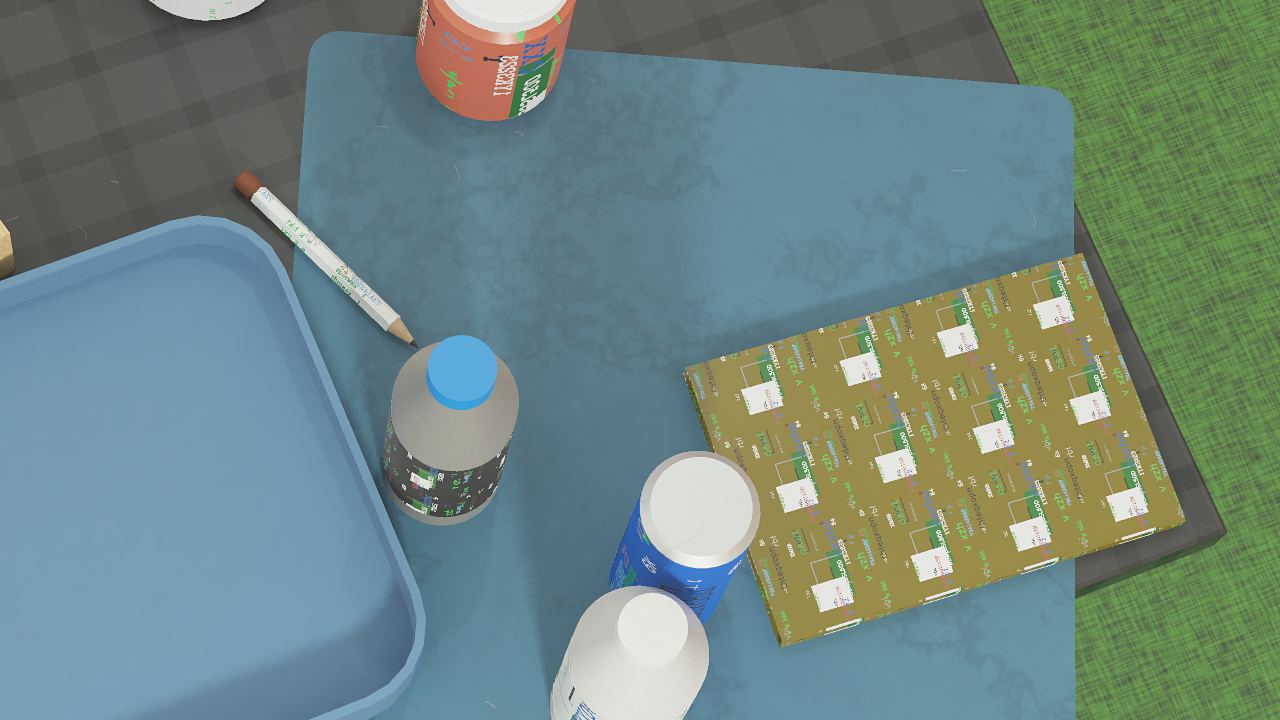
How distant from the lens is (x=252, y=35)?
171.9 centimetres

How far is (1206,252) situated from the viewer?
8.357ft

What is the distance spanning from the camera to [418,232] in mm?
1697

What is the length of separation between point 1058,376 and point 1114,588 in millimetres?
785

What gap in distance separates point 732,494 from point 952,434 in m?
0.189

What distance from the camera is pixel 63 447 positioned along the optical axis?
64.60 inches

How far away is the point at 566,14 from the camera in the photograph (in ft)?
5.353

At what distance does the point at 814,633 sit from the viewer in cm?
164.8

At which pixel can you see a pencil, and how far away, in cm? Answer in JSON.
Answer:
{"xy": [322, 255], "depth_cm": 167.8}

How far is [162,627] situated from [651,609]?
258mm

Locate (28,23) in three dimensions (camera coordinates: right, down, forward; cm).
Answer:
(-29.7, -16.3, 170.8)

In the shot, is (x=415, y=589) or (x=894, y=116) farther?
(x=894, y=116)

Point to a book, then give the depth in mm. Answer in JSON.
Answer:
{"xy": [935, 448], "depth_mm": 1683}

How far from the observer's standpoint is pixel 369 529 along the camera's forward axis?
1645 mm

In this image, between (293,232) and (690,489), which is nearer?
(690,489)

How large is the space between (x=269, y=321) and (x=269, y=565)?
12.0cm

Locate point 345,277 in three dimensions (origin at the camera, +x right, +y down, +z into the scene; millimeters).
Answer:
(-140, -39, 1676)

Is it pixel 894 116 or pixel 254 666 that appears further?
pixel 894 116

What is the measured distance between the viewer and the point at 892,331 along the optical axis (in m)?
1.699
